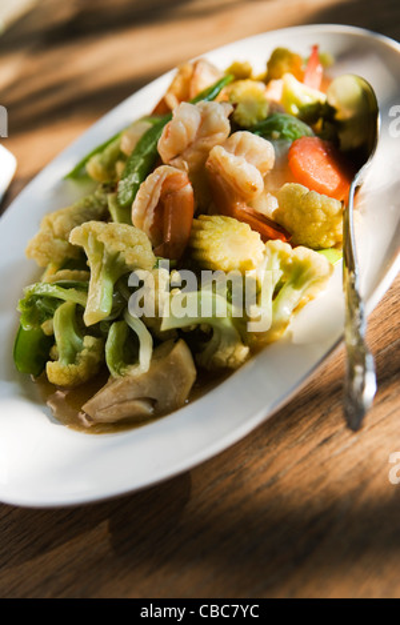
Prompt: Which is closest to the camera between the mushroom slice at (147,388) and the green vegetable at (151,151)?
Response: The mushroom slice

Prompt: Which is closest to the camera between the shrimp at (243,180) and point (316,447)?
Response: Point (316,447)

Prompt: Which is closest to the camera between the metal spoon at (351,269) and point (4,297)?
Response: The metal spoon at (351,269)

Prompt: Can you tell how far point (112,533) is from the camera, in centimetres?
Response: Approximately 39.4 centimetres

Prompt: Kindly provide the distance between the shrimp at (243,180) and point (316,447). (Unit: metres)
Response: Approximately 0.134 metres

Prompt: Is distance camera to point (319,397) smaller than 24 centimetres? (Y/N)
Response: N

